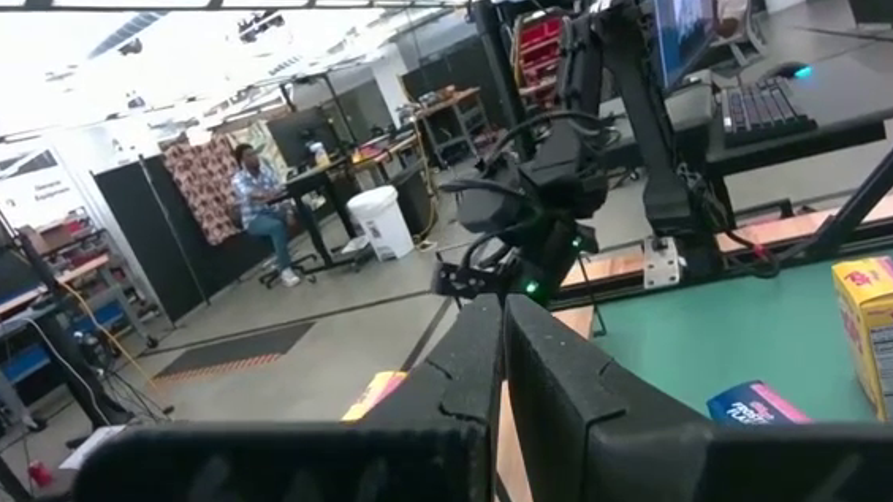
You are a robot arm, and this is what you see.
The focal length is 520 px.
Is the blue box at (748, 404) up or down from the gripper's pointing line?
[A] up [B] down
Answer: B
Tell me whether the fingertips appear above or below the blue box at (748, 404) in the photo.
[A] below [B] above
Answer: B
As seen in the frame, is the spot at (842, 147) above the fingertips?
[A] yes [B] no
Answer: A
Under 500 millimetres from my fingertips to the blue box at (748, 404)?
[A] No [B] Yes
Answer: B
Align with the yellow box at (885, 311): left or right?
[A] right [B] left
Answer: A
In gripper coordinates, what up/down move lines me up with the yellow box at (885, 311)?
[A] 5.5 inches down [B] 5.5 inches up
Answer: A
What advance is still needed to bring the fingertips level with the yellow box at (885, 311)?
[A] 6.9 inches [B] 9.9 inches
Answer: B
